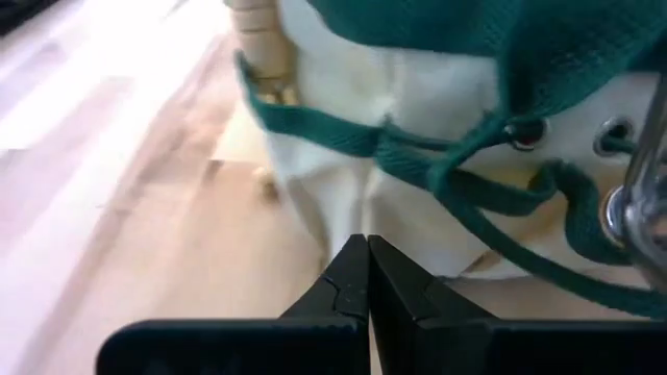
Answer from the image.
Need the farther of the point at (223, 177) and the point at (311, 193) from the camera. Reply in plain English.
The point at (223, 177) is the farther one.
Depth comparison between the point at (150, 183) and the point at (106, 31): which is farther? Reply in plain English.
The point at (106, 31) sits farther back.
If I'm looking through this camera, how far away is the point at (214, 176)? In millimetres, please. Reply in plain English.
Depth: 222 millimeters.
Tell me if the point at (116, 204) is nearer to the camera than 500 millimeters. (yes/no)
yes
